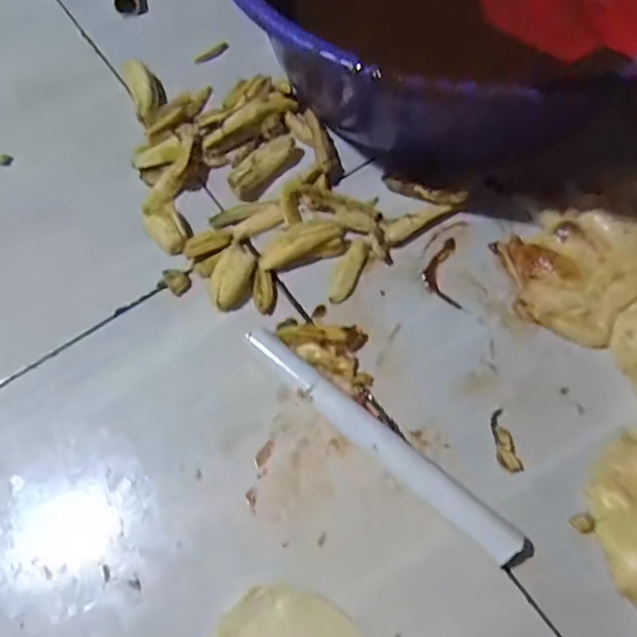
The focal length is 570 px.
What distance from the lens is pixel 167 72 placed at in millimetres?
750

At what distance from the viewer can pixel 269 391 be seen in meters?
0.433

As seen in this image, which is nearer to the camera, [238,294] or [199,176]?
[238,294]

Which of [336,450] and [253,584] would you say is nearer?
[253,584]

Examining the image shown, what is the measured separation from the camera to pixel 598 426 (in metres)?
0.414

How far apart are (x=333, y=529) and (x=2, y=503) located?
235mm

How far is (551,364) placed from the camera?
43.8 cm

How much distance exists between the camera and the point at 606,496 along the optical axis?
38.4 centimetres

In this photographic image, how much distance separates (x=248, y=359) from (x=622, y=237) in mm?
315

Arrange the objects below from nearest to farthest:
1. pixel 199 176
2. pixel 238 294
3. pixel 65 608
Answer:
1. pixel 65 608
2. pixel 238 294
3. pixel 199 176

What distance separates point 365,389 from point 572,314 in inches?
6.78

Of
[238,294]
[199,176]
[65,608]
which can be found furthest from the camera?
[199,176]

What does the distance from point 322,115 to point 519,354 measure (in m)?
0.266

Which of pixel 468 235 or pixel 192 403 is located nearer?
pixel 192 403

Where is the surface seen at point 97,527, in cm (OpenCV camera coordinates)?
(-15.3, 14.5, 39.4)

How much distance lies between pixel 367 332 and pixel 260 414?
0.344 feet

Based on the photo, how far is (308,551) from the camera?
1.266 feet

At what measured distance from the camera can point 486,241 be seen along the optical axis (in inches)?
19.03

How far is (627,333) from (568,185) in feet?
0.454

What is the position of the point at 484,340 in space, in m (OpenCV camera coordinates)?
(0.132, 0.017, 0.450)

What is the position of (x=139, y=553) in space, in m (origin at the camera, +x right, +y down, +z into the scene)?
(-0.121, 0.159, 0.385)

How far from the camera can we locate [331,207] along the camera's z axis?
19.12 inches

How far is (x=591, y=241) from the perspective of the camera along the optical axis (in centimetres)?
45.5
